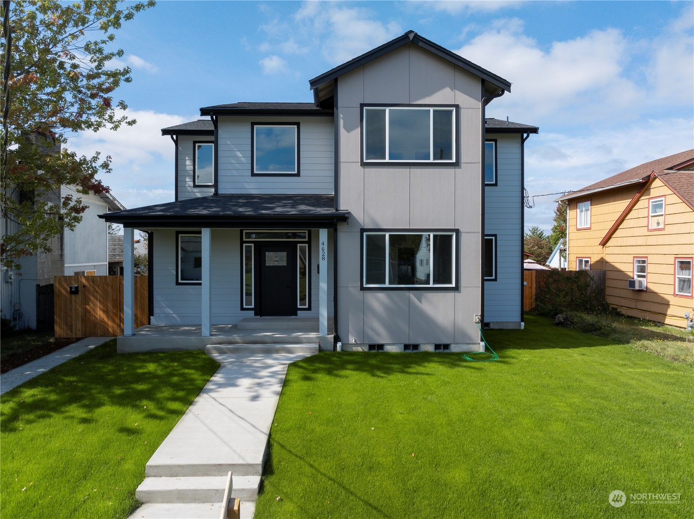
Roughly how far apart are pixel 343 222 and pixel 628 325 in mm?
10481

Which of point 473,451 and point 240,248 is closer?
point 473,451

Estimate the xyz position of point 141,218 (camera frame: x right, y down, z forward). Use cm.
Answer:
(-466, -94, 866)

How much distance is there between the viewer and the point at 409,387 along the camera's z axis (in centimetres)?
663

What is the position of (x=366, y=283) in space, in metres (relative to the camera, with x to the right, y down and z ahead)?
(0.46, 0.55, 8.96)

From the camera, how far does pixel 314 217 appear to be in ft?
28.0

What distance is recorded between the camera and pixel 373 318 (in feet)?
29.4

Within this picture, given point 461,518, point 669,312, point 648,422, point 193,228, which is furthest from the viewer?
point 669,312

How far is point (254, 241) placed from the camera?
10438 mm

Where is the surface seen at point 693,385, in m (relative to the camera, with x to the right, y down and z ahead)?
(6.27, 2.28, 6.94)

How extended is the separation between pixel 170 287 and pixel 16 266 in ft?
12.0

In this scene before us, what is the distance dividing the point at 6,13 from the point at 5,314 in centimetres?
918

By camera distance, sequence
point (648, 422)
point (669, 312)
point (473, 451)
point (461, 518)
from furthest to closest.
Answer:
1. point (669, 312)
2. point (648, 422)
3. point (473, 451)
4. point (461, 518)

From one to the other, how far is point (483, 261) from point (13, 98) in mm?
11959

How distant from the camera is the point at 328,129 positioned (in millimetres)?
10617

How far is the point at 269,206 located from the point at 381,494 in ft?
23.0

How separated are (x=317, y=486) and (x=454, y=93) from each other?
8.48m

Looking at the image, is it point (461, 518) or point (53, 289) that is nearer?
point (461, 518)

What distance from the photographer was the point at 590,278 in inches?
619

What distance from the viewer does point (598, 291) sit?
1595 centimetres

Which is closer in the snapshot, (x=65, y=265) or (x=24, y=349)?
(x=24, y=349)

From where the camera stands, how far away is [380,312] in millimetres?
8945

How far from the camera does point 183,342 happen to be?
348 inches
